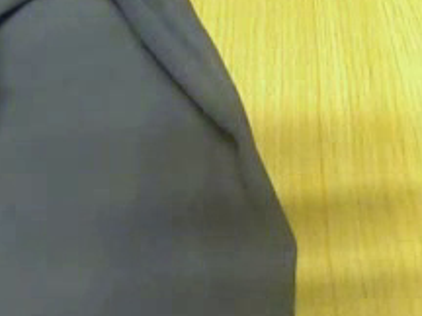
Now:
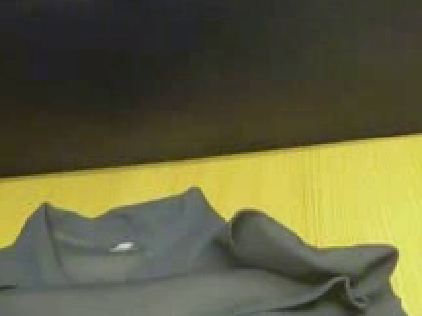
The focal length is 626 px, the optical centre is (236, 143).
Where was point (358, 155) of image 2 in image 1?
out of view
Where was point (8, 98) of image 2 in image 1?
out of view
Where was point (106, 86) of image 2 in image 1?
out of view
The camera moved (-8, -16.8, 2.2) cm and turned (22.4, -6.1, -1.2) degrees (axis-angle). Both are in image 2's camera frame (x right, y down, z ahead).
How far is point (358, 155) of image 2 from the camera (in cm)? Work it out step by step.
Same point in image 1: out of view, so can't triangulate
Depth by eye ≈ 65.7 cm
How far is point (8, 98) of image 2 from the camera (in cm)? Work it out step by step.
Same point in image 1: out of view, so can't triangulate
Depth by eye ≈ 62.3 cm
